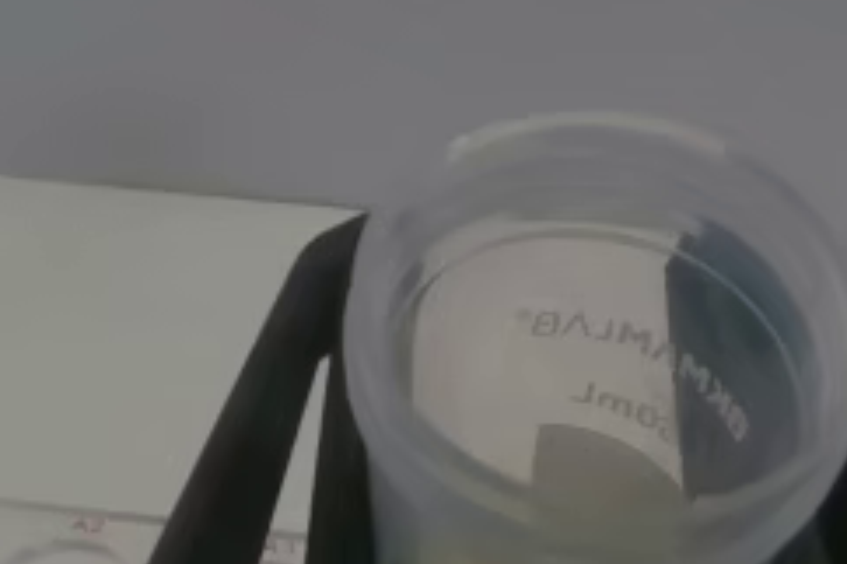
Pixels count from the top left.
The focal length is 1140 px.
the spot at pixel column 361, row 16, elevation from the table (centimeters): 7.5
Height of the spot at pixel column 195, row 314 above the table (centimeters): 0.0
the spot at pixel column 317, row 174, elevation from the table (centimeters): 1.5
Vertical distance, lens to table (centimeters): 25.9
